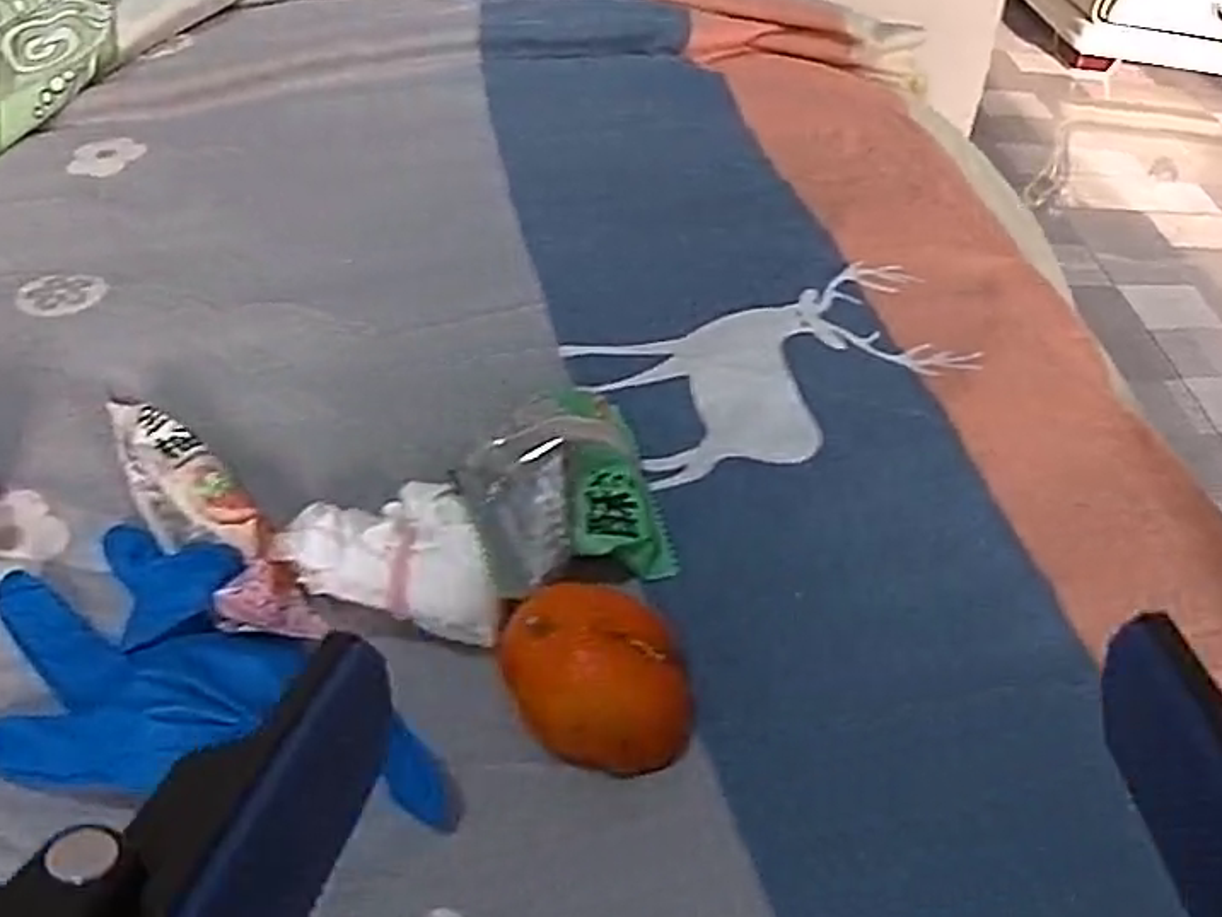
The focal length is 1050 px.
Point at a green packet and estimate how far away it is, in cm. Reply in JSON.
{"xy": [599, 506], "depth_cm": 32.9}
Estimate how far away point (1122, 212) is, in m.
1.629
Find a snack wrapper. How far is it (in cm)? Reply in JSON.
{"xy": [181, 487], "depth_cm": 31.7}
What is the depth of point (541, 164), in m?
0.513
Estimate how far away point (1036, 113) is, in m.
1.862
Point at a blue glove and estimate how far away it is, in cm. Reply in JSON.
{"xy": [145, 687], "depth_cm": 25.0}
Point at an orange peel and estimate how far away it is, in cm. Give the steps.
Position in the image: (594, 677)
Endpoints: (554, 576), (635, 776)
Apparent span = √((635 - 554)² + (776 - 576)²) = 216 px
True span ≈ 6.0 cm
Depth = focal length × true span / apparent span = 1050 × 6.0 / 216 = 29.2 cm
